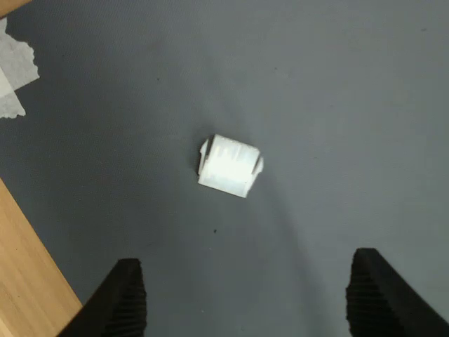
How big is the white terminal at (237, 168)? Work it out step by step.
Physical size ≈ 3.0 cm
Edges: (200, 156), (258, 175)
Apparent size = √((258 − 200)² + (175 − 156)²) = 61 px
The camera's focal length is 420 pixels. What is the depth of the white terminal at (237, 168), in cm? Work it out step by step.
Distance from the camera = focal length × physical size ÷ apparent size = 420 × 3.0 ÷ 61 = 20.7 cm
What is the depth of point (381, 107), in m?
0.21
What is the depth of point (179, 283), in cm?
22.7
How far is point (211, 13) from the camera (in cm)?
19.9
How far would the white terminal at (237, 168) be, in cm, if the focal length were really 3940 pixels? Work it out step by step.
Distance from the camera = focal length × physical size ÷ apparent size = 3940 × 3.0 ÷ 61 = 193.8 cm
